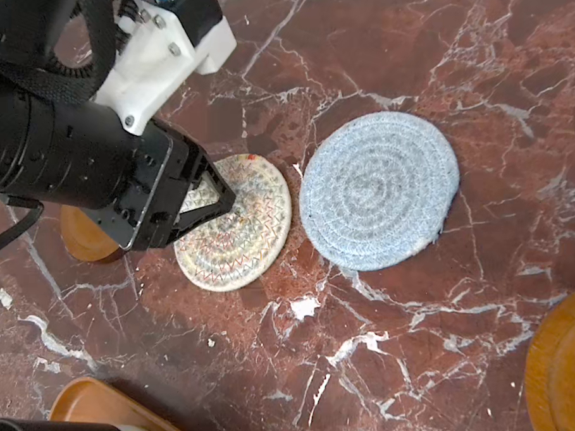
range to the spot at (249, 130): 36.1 centimetres
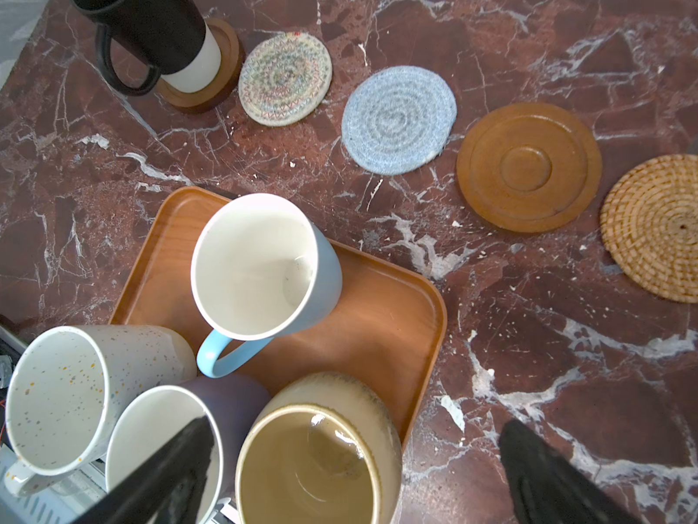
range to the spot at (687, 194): 22.2 centimetres
